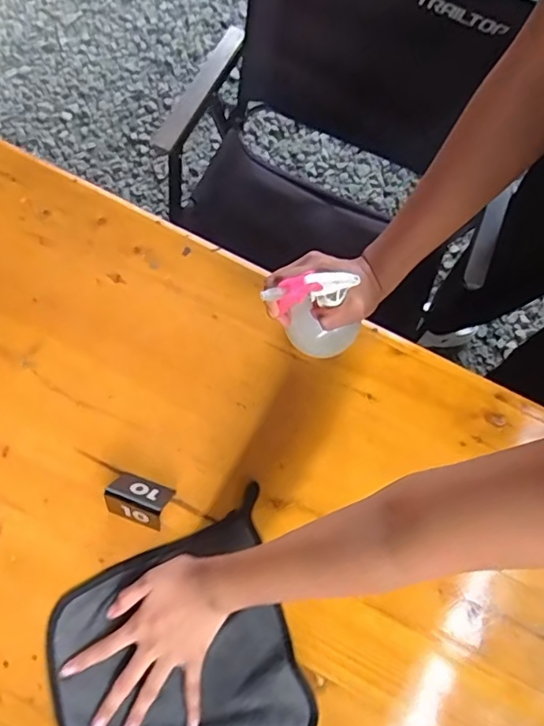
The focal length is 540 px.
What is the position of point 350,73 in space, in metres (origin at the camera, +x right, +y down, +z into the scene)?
(0.128, -0.473, 0.890)

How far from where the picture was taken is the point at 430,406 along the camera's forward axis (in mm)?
618

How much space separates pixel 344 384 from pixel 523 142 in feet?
0.977

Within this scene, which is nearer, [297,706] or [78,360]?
[297,706]

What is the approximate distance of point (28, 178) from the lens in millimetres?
660

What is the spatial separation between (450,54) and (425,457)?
0.636 metres

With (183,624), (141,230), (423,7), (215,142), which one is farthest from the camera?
(215,142)

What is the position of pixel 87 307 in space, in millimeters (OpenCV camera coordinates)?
(-213, -64, 625)

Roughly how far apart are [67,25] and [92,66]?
159 mm

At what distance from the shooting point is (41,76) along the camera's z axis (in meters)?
1.430

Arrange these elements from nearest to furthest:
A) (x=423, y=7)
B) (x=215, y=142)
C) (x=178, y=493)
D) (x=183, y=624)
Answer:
(x=183, y=624) → (x=178, y=493) → (x=423, y=7) → (x=215, y=142)

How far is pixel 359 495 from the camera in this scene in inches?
22.97

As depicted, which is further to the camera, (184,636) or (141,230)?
(141,230)

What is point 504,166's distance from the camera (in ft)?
1.474

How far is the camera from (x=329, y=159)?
1.421m

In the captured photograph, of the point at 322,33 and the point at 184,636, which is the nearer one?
the point at 184,636

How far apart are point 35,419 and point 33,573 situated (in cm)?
15.9

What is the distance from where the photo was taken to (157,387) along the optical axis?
60.9 centimetres

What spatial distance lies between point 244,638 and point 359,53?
85.3 cm

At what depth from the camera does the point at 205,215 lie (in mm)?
964

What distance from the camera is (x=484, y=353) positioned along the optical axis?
1327 mm

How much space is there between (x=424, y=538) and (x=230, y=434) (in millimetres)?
297

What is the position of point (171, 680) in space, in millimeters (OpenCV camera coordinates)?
(-99, 312, 529)
